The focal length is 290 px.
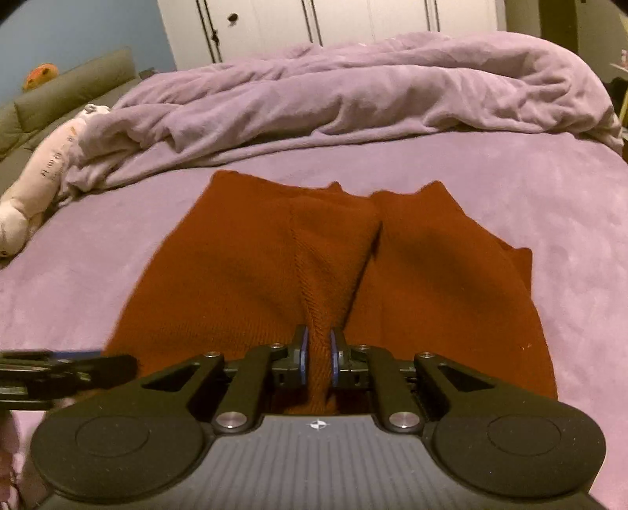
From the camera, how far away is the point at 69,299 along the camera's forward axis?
28.1cm

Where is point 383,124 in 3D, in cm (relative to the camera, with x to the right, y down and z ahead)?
(10.1, -21.9, 40.7)

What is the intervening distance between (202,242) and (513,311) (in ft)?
0.62

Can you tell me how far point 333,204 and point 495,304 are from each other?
5.24 inches

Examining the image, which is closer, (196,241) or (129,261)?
(196,241)

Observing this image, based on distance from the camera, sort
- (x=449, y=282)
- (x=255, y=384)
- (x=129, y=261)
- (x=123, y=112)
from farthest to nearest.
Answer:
(x=123, y=112) → (x=129, y=261) → (x=449, y=282) → (x=255, y=384)

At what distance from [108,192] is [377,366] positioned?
0.72 metres

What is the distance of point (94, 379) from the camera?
0.11 m

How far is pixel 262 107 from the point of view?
432 millimetres

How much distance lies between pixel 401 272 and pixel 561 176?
0.28 m

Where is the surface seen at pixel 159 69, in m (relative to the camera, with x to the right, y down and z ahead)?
(-1.236, -1.535, 1.656)

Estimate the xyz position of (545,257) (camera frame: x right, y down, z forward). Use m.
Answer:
(0.187, -0.007, 0.187)

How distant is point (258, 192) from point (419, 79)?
33.7 cm

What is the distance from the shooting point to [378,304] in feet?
0.51

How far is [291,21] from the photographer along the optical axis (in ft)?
4.74

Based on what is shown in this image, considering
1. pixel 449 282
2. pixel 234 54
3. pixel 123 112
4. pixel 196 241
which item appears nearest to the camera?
pixel 449 282

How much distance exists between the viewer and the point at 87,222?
0.45 metres

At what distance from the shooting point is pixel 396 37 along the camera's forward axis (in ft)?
2.61

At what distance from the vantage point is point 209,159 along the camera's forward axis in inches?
18.78

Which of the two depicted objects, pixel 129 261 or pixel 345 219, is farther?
pixel 129 261

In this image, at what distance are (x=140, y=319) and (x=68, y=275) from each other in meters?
0.33

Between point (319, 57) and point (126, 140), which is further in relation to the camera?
point (319, 57)

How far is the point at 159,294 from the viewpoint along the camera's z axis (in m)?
0.15
